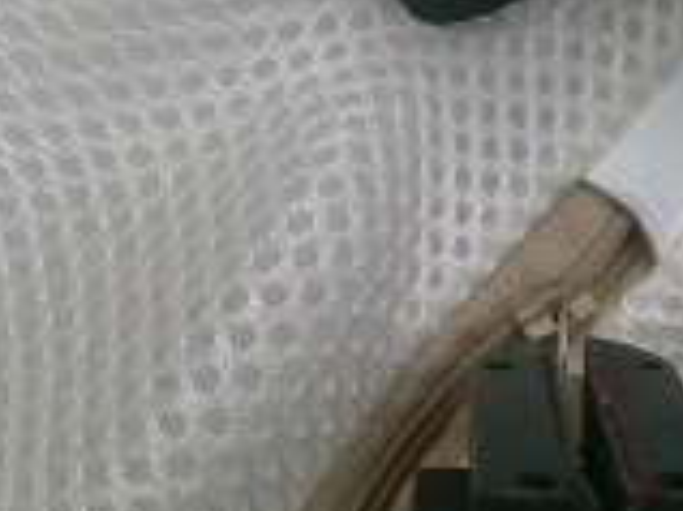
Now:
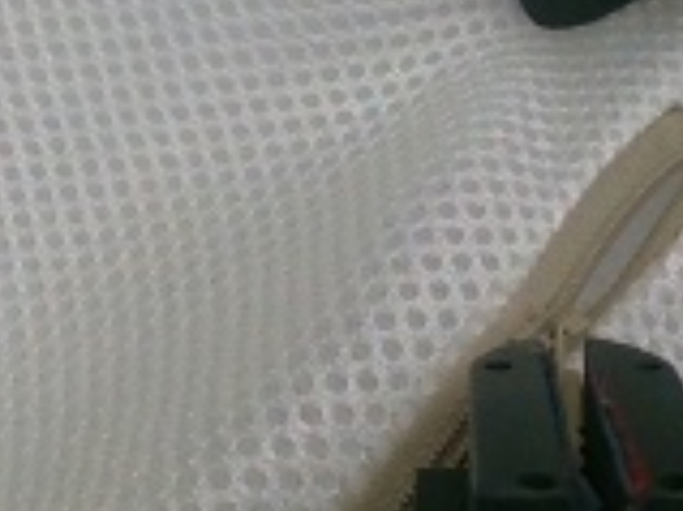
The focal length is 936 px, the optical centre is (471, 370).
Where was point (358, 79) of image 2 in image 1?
[185, 86]
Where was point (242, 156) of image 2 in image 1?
[34, 192]
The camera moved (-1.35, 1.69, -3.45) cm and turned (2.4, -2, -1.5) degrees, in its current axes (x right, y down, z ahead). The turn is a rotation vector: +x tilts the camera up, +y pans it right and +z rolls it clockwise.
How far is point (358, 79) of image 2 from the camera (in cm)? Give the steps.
In image 1: (185, 86)
Lens distortion: small
Corrected for the turn = (185, 86) rotated by (-2.4, 2, 1.5) degrees = (230, 124)
Parallax in x = 230 − 358 = -128 px
Pixels from centre = 230 − 471 = -241 px
Depth = (focal length × move right − pixels from centre × move ahead) ÷ parallax = (936 × (-1.35) − (-241) × (-3.45)) ÷ (-128) = (-1263.6 − 831.45) ÷ (-128) = -2095.05 ÷ (-128) = 16.4 cm
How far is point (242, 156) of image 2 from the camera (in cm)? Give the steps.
In image 1: (34, 192)
Lens distortion: small
Corrected for the turn = (34, 192) rotated by (-2.4, 2, 1.5) degrees = (80, 224)
Parallax in x = 80 − 242 = -162 px
Pixels from centre = 80 − 471 = -391 px
Depth = (focal length × move right − pixels from centre × move ahead) ÷ parallax = (936 × (-1.35) − (-391) × (-3.45)) ÷ (-162) = (-1263.6 − 1348.95) ÷ (-162) = -2612.55 ÷ (-162) = 16.1 cm
